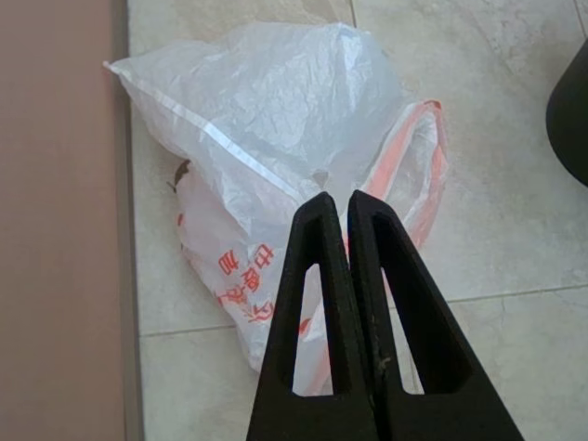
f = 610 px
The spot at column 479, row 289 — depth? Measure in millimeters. 698 mm.
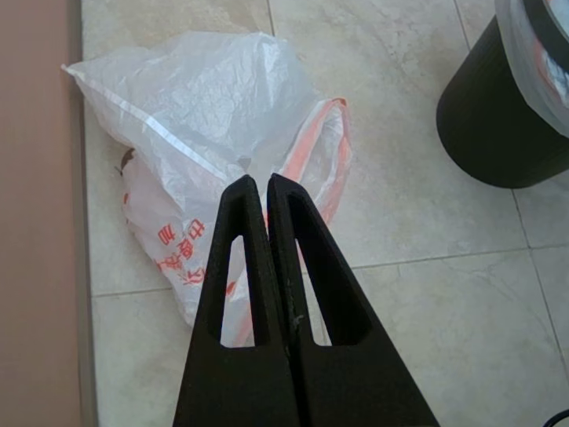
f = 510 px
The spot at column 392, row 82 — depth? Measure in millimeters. 819 mm.
